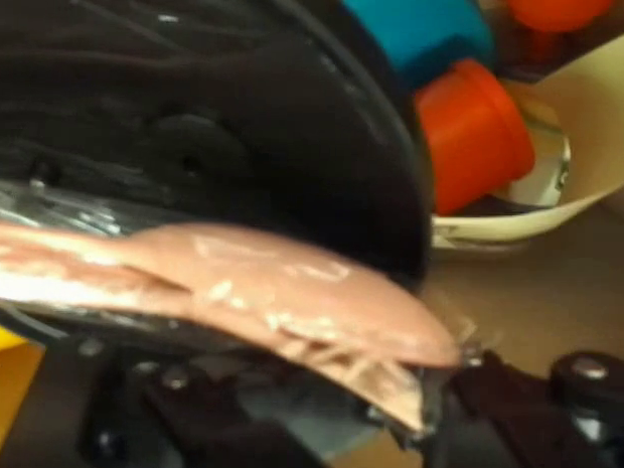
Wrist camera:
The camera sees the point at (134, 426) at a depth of 10.6 cm.
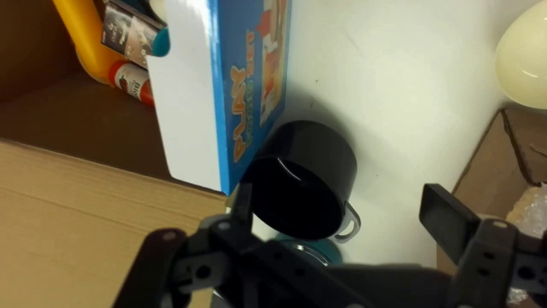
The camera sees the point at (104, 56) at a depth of 34.9 cm.
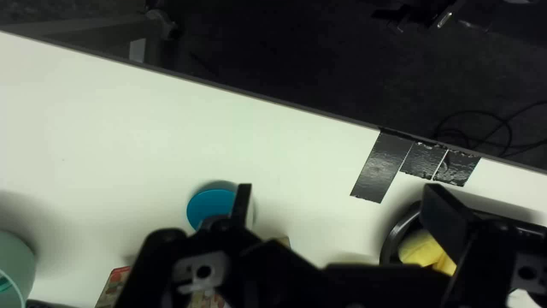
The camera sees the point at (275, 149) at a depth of 42.9 cm.
